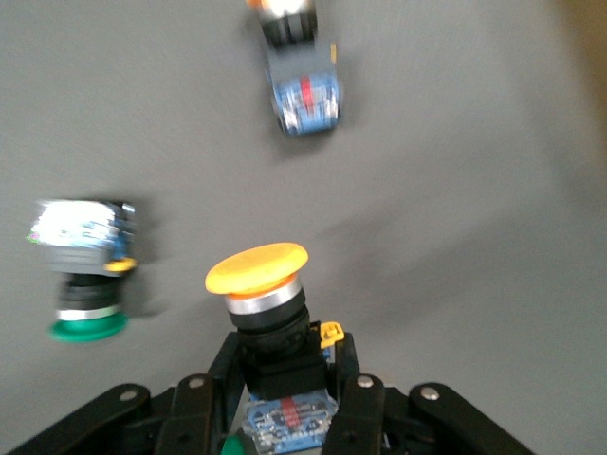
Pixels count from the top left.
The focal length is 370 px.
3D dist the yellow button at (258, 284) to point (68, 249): 131 mm
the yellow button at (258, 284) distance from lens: 125 mm
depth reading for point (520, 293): 246 mm
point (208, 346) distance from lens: 241 mm
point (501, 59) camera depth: 216 mm
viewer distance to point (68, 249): 195 mm
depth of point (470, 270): 241 mm
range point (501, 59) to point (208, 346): 255 mm
